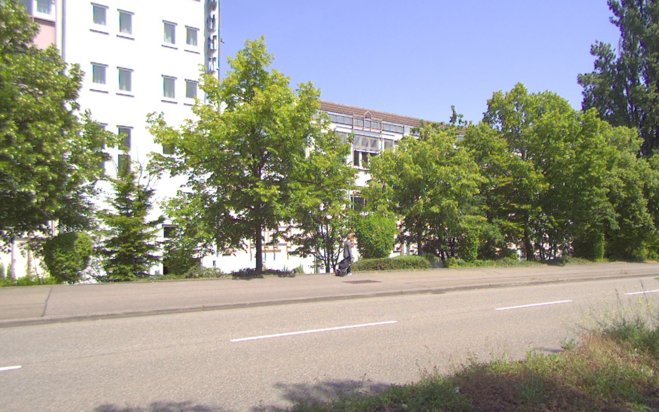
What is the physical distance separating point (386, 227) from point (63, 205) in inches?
493

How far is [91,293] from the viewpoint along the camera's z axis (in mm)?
10952

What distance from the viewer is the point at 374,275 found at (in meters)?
16.3

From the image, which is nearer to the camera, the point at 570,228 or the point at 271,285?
the point at 271,285

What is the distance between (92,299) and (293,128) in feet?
26.0

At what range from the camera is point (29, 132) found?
46.5 ft

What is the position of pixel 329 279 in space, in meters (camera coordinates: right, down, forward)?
(-0.02, 2.44, 14.84)

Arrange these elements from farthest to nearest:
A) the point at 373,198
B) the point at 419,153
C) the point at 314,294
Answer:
the point at 373,198 → the point at 419,153 → the point at 314,294

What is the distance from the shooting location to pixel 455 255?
24.4 m

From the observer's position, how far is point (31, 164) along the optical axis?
11.9 metres

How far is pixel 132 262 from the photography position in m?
14.7

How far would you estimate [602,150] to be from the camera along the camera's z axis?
24382mm

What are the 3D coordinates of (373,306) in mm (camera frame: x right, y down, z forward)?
(1016, 2210, 9834)

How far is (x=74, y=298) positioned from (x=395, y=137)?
20.2 meters

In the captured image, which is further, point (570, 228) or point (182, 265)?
point (570, 228)

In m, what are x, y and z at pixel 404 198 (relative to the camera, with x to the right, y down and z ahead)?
(3.73, -0.38, 21.72)

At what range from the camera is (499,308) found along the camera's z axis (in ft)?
31.4

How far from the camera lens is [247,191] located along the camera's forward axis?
48.2 feet

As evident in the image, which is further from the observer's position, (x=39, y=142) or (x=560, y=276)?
(x=560, y=276)

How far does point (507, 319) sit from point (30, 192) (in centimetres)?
1218

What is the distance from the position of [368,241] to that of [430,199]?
4283 millimetres

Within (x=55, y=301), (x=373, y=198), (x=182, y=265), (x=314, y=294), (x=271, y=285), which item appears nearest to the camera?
(x=55, y=301)

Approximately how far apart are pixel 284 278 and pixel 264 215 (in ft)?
7.61
